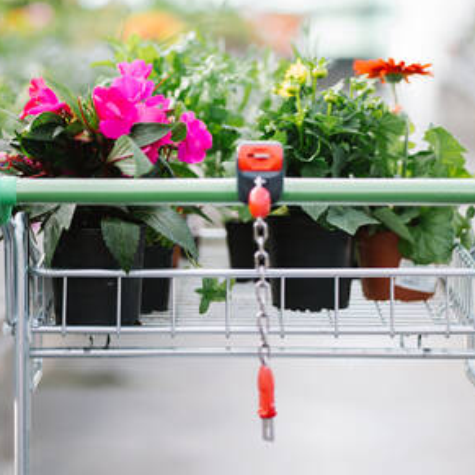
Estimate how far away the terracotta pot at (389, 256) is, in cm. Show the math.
Opposite edges: (361, 280), (436, 280)
Actual span ≈ 9.1 cm
Span in the image = 436 - 361 = 75 px
Focal length ≈ 1730 px
Distance from the camera = focal length * actual span / span in the image = 1730 * 9.1 / 75 = 209.9 cm
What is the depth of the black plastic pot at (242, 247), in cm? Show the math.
Opposite edges: (238, 219), (242, 269)
Actual span ≈ 6.2 cm
Span in the image = sqrt((242 - 238)^2 + (269 - 219)^2) = 50 px
Distance from the camera = focal length * actual span / span in the image = 1730 * 6.2 / 50 = 214.5 cm
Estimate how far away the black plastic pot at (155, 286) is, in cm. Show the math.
Opposite edges: (160, 243), (155, 312)
Actual span ≈ 8.1 cm
Span in the image = sqrt((160 - 155)^2 + (312 - 243)^2) = 69 px
Distance from the camera = focal length * actual span / span in the image = 1730 * 8.1 / 69 = 203.1 cm
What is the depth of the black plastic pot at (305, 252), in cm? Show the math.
Opposite edges: (300, 209), (300, 311)
Actual span ≈ 11.9 cm
Span in the image = 311 - 209 = 102 px
Distance from the camera = focal length * actual span / span in the image = 1730 * 11.9 / 102 = 201.8 cm
